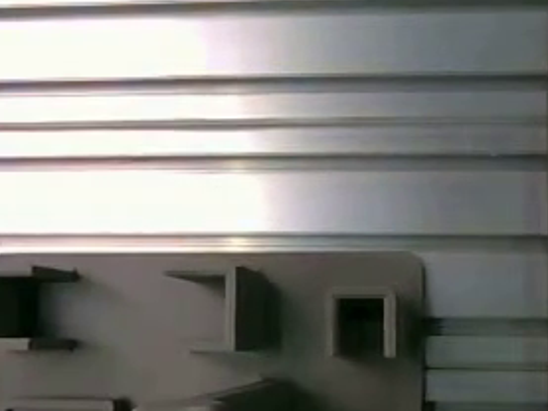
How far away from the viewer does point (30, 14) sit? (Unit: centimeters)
about 44 centimeters

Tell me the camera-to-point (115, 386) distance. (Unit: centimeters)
about 39 centimeters

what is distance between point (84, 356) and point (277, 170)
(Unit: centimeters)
about 13 centimeters

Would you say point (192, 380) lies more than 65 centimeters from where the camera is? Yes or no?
no

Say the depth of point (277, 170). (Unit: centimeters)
about 39 centimeters

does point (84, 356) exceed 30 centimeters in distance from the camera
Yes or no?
yes

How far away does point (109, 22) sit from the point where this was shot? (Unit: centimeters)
about 43 centimeters

